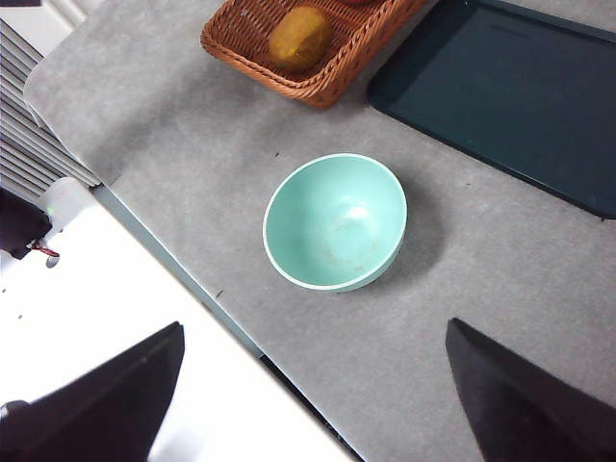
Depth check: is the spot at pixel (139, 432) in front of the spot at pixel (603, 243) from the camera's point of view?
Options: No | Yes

Yes

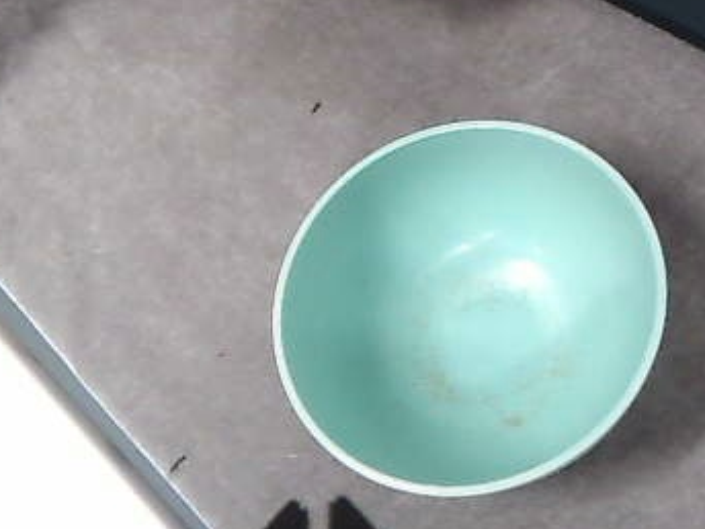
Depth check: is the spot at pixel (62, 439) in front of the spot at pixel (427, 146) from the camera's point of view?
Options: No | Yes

No

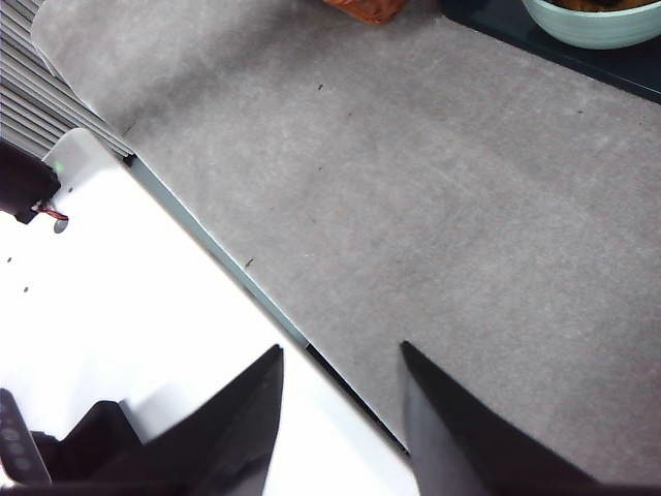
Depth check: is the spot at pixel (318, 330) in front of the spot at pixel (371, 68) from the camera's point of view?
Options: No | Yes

Yes

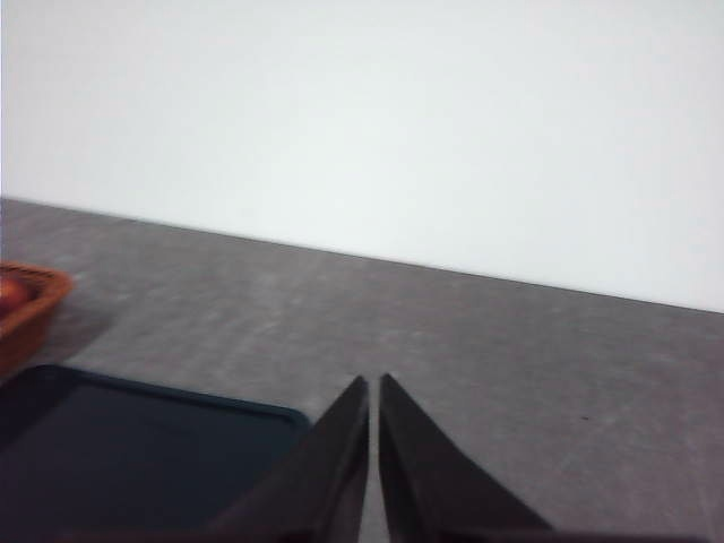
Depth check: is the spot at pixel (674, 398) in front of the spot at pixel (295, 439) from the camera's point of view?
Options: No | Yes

No

